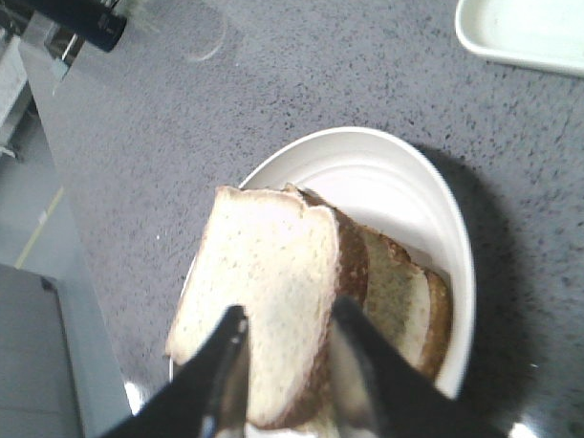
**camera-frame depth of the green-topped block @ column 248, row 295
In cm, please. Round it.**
green-topped block not found

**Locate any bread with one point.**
column 259, row 295

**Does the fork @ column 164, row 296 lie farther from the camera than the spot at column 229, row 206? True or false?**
not in view

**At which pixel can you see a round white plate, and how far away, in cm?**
column 393, row 171, 24 centimeters

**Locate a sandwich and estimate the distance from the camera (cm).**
column 402, row 295, 20 centimeters

